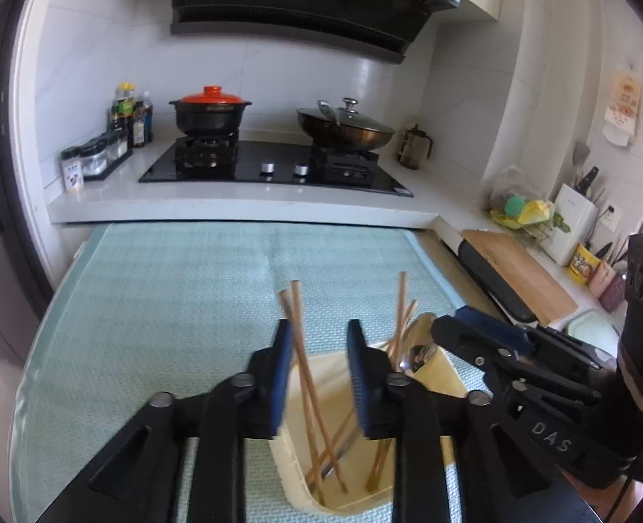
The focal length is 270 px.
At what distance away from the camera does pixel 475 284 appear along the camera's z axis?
568mm

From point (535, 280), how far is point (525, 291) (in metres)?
0.076

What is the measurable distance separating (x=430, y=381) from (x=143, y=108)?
43.42 inches

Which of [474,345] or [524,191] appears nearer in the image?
[474,345]

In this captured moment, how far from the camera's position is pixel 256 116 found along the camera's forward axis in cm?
93.5

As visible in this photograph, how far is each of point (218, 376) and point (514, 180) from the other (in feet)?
3.228

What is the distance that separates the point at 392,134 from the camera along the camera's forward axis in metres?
0.758

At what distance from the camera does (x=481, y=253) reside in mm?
546

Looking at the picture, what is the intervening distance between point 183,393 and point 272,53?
42.28 inches

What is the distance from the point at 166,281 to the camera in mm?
395

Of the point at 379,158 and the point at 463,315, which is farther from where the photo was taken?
the point at 379,158

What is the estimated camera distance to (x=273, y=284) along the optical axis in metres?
0.449

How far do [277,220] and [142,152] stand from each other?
22.79 inches

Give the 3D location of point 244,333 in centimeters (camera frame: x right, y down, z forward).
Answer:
(-10.7, 10.0, 35.8)

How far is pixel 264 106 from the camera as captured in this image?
3.011 feet

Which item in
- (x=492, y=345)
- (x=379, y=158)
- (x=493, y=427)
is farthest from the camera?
(x=379, y=158)

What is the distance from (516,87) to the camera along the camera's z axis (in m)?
0.571

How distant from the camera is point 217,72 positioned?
0.781m

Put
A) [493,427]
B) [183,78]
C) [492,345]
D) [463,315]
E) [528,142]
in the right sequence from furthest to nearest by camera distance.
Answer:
[183,78] → [528,142] → [463,315] → [492,345] → [493,427]

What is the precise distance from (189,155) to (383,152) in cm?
83.9

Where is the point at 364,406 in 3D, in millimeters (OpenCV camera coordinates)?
(14, 47, 79)

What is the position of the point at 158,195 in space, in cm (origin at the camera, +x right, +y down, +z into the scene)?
(-35.3, -14.3, 49.9)
